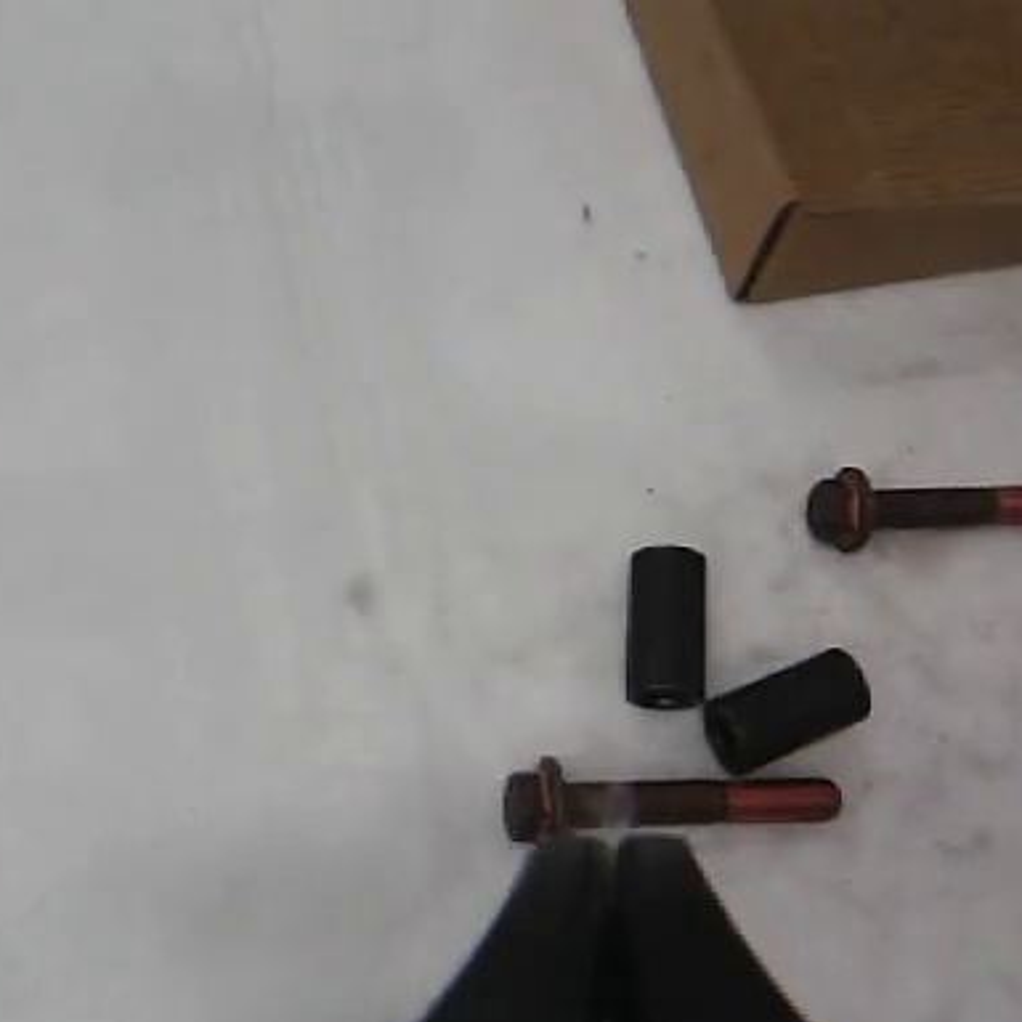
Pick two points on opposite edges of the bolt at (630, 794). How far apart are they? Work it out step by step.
Physical span ~ 7.2 cm
Edges: (502, 804), (830, 780)
Apparent span = sqrt((830 - 502)**2 + (804 - 780)**2) = 329 px
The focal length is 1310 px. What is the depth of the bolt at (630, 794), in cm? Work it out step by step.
Depth = focal length * physical span / apparent span = 1310 * 7.2 / 329 = 28.7 cm
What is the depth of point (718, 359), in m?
0.328
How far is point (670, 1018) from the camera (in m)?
0.085
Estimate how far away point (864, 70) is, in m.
0.371
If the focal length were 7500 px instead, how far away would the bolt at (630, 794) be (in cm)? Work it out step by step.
Depth = focal length * physical span / apparent span = 7500 * 7.2 / 329 = 164.1 cm
